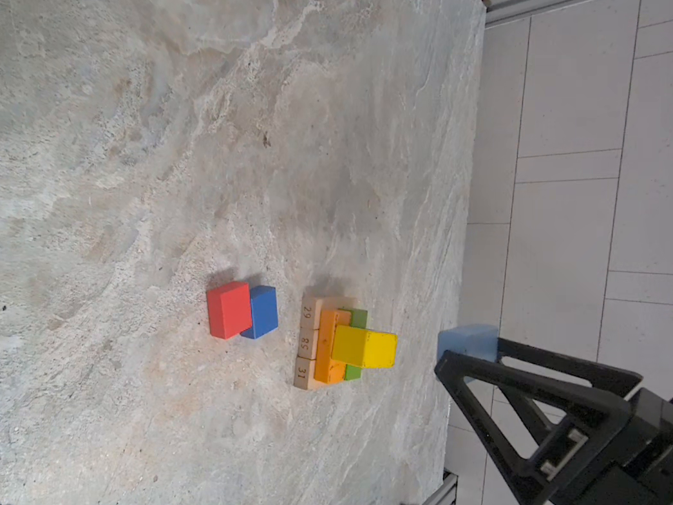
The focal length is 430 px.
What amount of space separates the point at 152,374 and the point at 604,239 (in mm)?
715

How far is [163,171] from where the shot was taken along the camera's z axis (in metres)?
0.246

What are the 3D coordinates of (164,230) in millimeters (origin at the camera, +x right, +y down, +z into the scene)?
(-105, -12, 249)

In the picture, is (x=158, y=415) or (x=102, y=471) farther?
(x=158, y=415)

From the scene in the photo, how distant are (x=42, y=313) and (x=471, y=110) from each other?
0.711m

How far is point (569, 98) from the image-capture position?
796mm

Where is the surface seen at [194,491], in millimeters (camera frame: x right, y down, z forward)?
(-98, 159, 282)

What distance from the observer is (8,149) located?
0.544 ft

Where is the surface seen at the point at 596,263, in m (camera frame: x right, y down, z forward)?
(0.356, 0.020, 0.774)

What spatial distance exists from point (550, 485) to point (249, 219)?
22.1 cm

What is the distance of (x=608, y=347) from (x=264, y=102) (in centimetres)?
65.5

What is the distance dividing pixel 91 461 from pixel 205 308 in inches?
4.47

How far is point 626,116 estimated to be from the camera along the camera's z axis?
0.766 m

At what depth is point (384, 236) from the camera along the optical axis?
52.5 centimetres

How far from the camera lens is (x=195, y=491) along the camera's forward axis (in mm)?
282

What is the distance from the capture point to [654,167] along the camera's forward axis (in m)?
0.751

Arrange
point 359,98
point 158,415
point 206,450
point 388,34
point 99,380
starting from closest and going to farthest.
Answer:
point 99,380
point 158,415
point 206,450
point 359,98
point 388,34

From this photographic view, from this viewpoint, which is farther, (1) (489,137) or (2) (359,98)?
(1) (489,137)

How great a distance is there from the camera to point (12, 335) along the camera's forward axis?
16.9 centimetres

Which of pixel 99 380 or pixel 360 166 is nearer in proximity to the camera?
pixel 99 380

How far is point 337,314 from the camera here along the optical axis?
386 mm

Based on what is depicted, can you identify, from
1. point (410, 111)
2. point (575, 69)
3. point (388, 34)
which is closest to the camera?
point (388, 34)

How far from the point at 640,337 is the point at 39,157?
801mm
